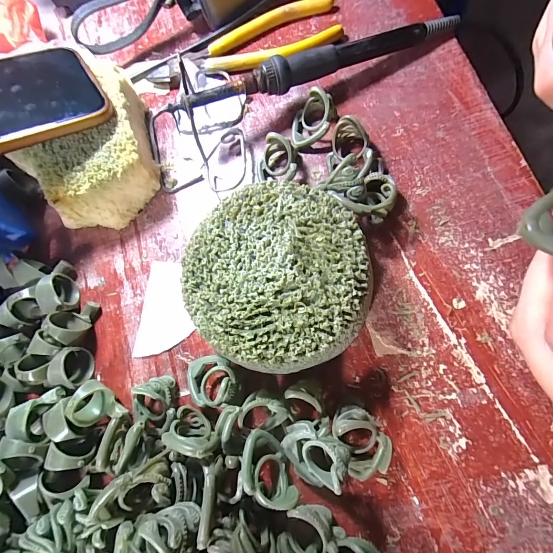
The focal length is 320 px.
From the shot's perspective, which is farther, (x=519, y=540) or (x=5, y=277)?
(x=5, y=277)

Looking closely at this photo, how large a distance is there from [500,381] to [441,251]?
0.255 feet

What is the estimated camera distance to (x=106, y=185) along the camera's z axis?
0.687ft

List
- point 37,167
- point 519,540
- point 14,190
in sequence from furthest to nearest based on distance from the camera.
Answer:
1. point 14,190
2. point 37,167
3. point 519,540

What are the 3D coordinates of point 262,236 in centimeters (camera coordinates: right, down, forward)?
(-0.7, -2.2, 17.1)

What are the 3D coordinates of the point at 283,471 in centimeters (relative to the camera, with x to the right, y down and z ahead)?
(0.4, 10.7, 17.4)

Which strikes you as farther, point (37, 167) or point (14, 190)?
point (14, 190)

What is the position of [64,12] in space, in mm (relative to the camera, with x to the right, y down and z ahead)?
(-205, -255, 305)

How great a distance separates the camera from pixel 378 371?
0.183 metres

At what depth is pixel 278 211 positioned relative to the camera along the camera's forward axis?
0.174 metres

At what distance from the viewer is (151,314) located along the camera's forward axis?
0.714 feet

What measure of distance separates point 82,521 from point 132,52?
1.137 feet

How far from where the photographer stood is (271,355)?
15.4 centimetres

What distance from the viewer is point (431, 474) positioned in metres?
0.166

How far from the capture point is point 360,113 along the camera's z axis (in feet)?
0.745

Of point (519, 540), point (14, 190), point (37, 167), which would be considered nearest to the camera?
point (519, 540)

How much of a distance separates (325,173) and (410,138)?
0.062m

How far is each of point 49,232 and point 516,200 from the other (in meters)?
0.331

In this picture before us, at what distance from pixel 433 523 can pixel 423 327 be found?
0.324ft

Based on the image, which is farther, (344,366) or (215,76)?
(215,76)

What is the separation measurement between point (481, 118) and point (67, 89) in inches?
10.75

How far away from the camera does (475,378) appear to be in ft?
0.571

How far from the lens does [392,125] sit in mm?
220
